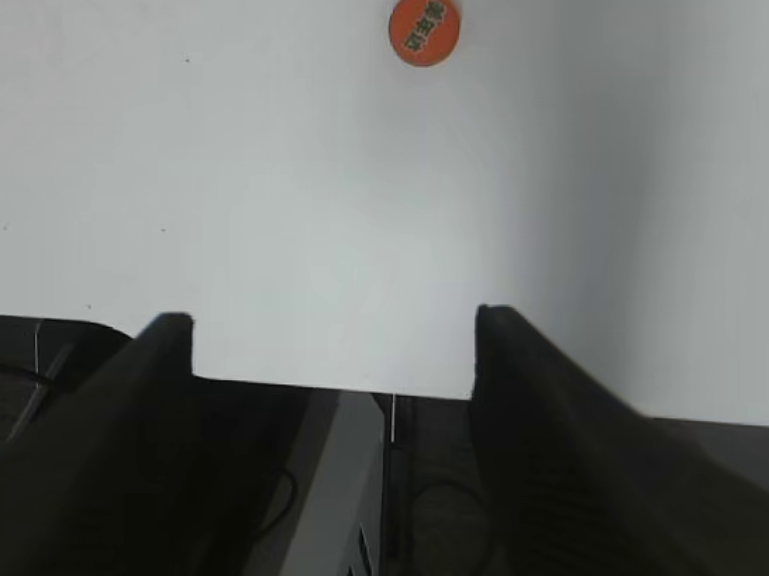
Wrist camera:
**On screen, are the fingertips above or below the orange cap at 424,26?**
Below

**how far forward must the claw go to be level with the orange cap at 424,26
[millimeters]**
182 mm

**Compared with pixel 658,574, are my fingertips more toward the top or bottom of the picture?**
Top

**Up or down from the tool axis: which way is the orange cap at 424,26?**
Up

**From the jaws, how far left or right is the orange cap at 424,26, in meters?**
Right 0.039 m

